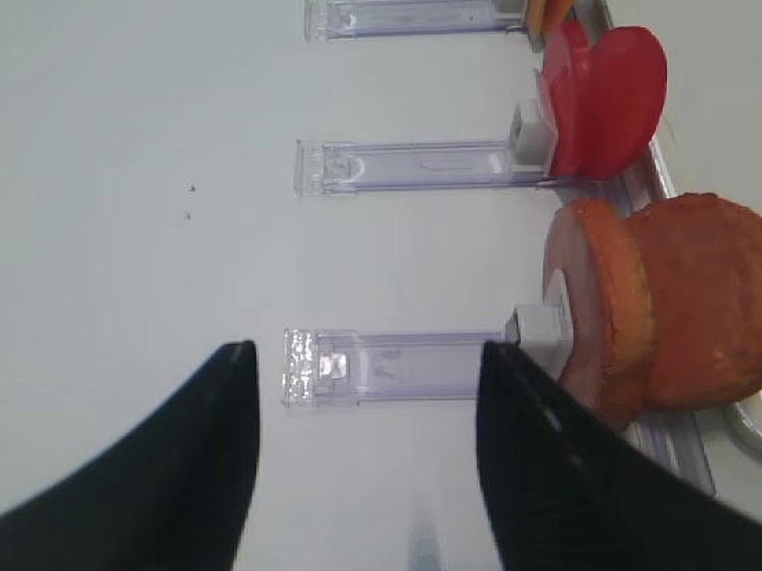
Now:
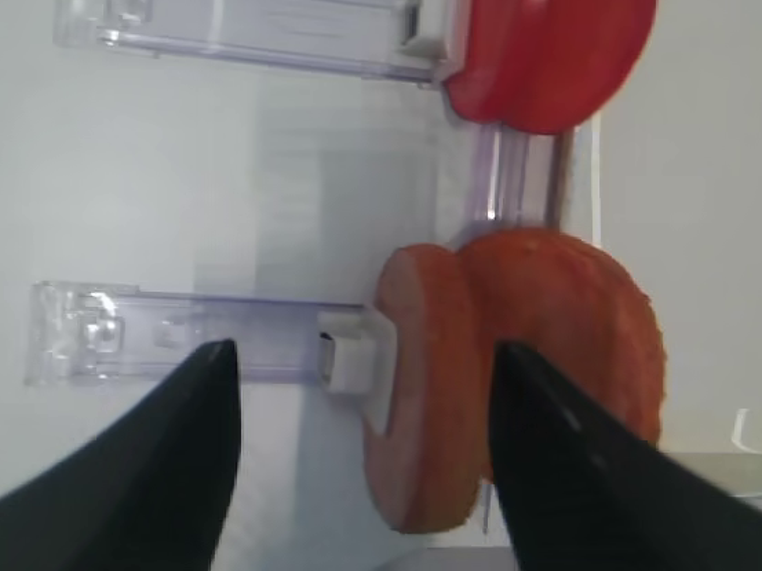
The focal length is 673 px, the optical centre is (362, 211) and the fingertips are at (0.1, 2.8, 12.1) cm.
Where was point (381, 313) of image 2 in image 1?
[551, 275]
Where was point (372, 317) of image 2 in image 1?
[544, 298]
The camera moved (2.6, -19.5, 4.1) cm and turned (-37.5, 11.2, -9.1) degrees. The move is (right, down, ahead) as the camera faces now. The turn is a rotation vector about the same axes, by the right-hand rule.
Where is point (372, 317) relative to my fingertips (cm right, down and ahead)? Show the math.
Same point in image 1: (544, 298)
Lens distortion: small
Corrected for the turn = (544, 298) rotated by (37.5, -11.2, 9.1) degrees = (440, -152)
Parallax in y = -152 - 317 = -469 px
Pixels from centre = -152 - 211 = -363 px
Depth = (focal length × move down - pixels from centre × move ahead) / parallax = (673 × (-19.5) - (-363) × 4.1) / (-469) = (-13123.5 - (-1488.3)) / (-469) = -11635.2 / (-469) = 24.8 cm
Right of the camera = (x - centre x) × depth / focal length = (372 - 362) × 24.8 / 673 = 0.4 cm
Down from the camera = (y - centre y) × depth / focal length = (317 - 211) × 24.8 / 673 = 3.9 cm
From the fingertips = (right, down, depth) - fingertips = (0.4, 3.9, 24.8) - (0.1, 2.8, 12.1) = (0.3, 1.1, 12.7) cm
Would closing now pinch that exact spot? no
